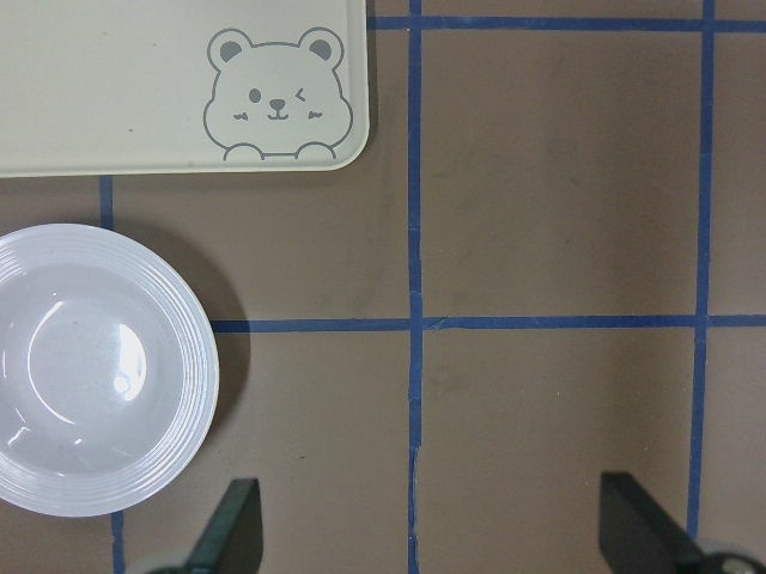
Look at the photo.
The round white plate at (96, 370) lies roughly 37.9 centimeters from the fingertips.
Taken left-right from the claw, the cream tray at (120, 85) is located 22.0 centimeters left.
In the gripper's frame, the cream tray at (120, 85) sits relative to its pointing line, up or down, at 18.4 centimeters up.
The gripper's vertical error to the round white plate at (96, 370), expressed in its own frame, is 4.1 centimeters down.
